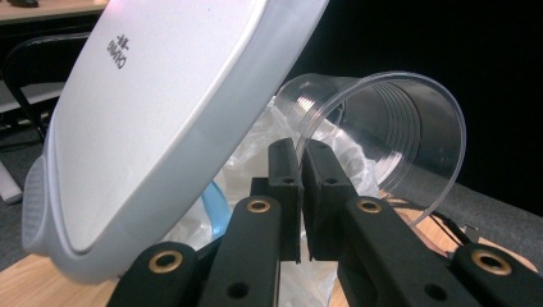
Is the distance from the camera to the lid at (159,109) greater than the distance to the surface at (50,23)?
No.
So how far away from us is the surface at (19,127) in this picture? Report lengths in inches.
67 in.
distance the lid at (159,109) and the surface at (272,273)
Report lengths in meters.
0.07 m.
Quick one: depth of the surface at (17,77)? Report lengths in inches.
27 in.
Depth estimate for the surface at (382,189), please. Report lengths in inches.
8 in.
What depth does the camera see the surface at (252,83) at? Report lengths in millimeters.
83 mm.
